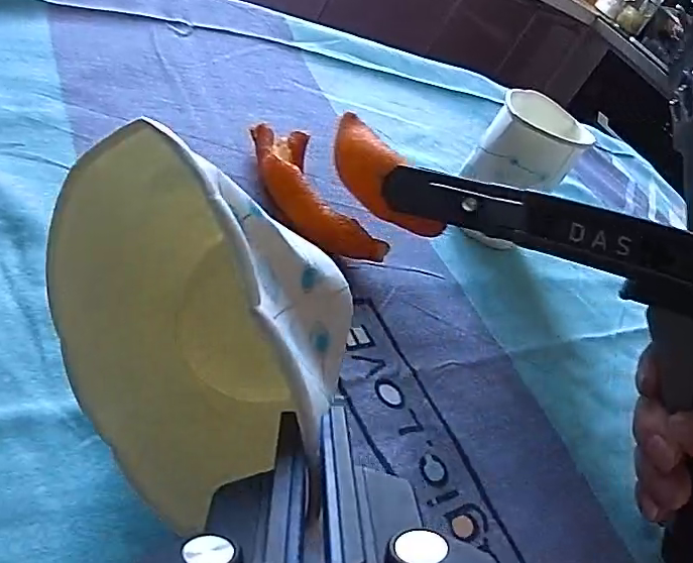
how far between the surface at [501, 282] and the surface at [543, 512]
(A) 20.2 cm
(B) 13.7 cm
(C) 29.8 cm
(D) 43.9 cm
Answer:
(B) 13.7 cm
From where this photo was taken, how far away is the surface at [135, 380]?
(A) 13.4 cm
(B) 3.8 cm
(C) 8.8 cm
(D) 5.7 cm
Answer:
(A) 13.4 cm
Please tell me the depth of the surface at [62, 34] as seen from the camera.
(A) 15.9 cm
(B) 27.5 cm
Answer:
(B) 27.5 cm
